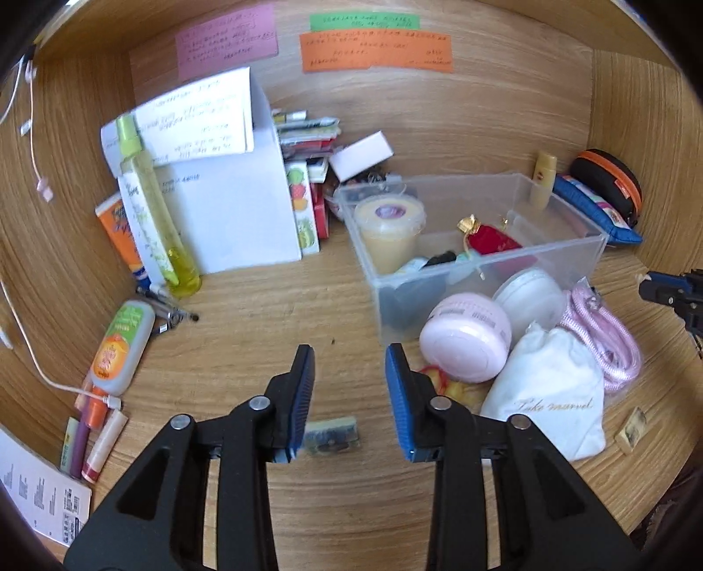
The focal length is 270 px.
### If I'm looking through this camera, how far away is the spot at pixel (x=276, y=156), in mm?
227 millimetres

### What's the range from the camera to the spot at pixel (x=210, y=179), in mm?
235 millimetres

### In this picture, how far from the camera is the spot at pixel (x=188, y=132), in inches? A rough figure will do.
7 inches

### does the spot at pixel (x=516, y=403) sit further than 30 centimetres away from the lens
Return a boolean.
False

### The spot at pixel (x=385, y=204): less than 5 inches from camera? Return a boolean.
False

